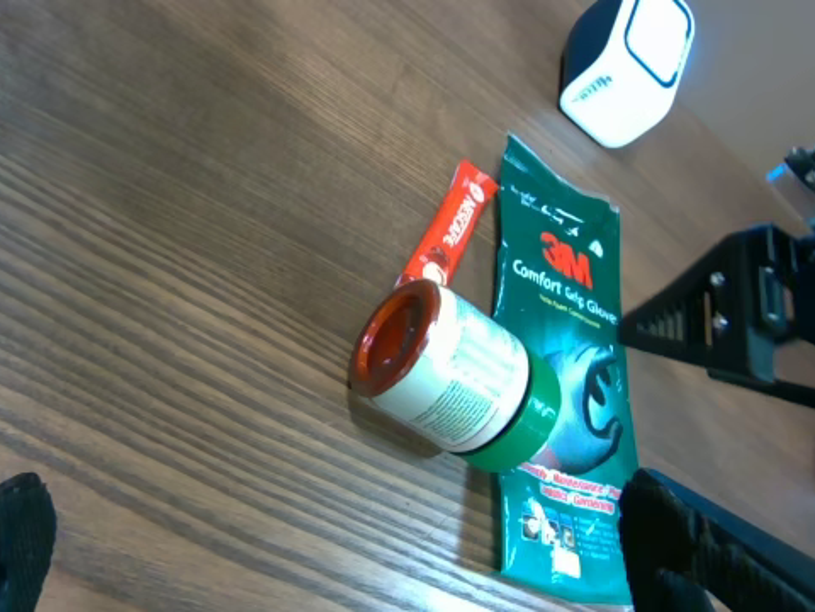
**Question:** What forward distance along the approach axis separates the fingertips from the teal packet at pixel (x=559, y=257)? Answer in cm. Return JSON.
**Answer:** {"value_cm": 29.5}

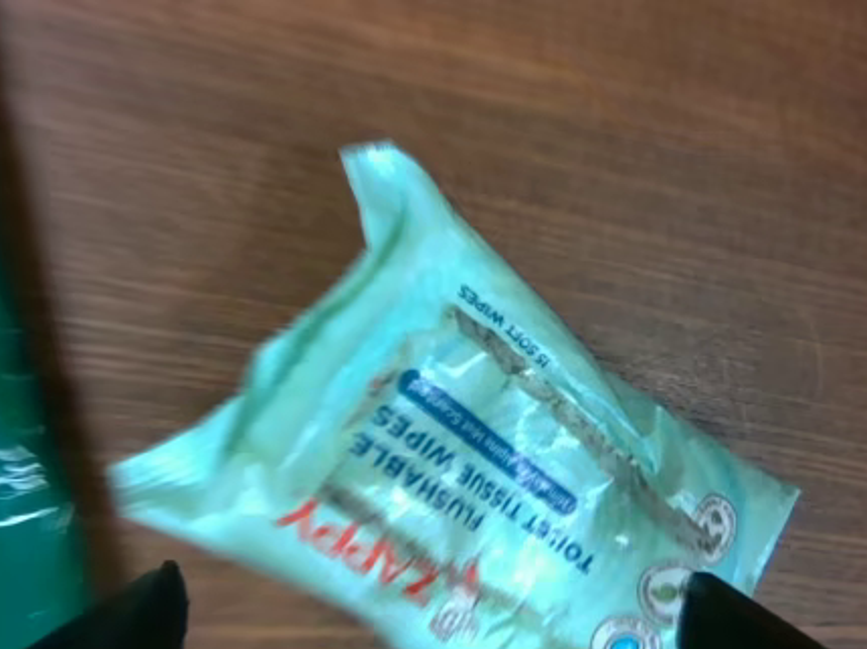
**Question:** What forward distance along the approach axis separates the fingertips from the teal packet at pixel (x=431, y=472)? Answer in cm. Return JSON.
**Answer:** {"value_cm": 2.6}

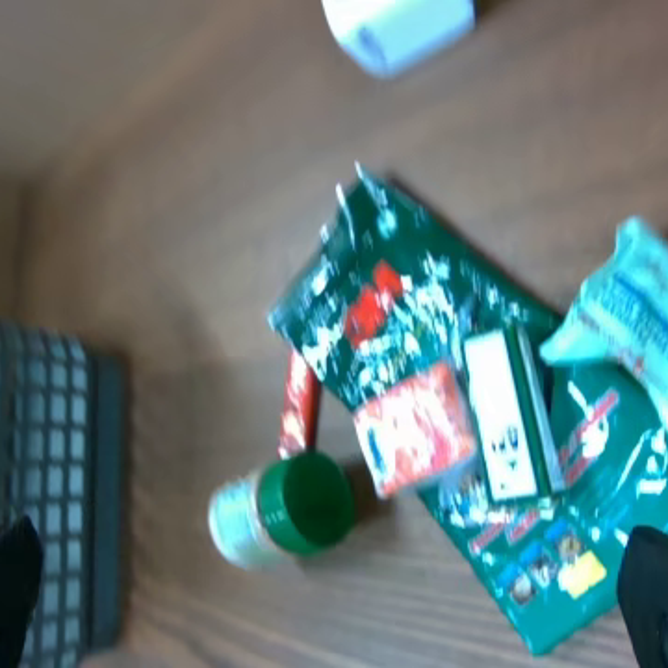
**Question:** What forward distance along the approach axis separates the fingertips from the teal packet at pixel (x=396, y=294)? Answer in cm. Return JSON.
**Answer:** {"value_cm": 29.7}

